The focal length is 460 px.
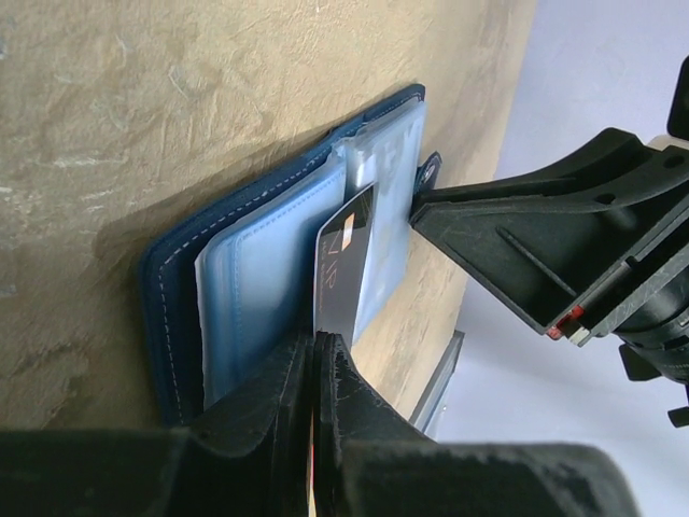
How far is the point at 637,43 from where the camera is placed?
1.363 ft

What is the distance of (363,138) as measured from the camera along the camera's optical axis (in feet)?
0.504

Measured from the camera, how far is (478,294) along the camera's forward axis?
63.5 centimetres

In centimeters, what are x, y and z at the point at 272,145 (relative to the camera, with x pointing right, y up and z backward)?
(-1.9, 3.0, -12.2)

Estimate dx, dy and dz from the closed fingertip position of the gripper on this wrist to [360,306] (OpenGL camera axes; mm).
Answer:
(15, 6, -43)

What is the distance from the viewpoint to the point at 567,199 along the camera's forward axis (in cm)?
20.3

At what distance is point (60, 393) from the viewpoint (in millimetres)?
86

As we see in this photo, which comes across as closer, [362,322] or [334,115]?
[334,115]

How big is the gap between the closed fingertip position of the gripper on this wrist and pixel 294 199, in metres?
0.050

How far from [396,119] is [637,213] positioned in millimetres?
119

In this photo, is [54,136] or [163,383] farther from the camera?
[163,383]

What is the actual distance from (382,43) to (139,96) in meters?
0.105

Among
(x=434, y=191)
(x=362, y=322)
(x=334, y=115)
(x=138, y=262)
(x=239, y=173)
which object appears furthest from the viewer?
(x=434, y=191)

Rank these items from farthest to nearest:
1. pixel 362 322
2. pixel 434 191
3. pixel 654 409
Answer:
pixel 654 409 > pixel 434 191 > pixel 362 322

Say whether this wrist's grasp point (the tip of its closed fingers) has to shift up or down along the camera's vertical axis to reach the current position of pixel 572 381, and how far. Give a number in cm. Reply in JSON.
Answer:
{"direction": "down", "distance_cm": 14.1}

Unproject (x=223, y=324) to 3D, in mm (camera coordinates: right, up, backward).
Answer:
(-28, -15, -106)

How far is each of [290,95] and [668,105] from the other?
44.5cm

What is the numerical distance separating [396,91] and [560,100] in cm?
35.4

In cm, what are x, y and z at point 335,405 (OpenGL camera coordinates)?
(-0.2, -2.7, -8.4)

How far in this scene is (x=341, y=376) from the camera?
0.328 ft

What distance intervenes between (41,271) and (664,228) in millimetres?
228

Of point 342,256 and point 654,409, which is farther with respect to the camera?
point 654,409

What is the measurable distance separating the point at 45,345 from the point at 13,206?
2.6 centimetres

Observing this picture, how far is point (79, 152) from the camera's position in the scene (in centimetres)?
7.4

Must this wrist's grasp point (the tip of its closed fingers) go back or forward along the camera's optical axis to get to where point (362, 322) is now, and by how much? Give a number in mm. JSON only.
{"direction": "forward", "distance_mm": 52}

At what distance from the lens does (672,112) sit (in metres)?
0.244

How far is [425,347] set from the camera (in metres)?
0.453
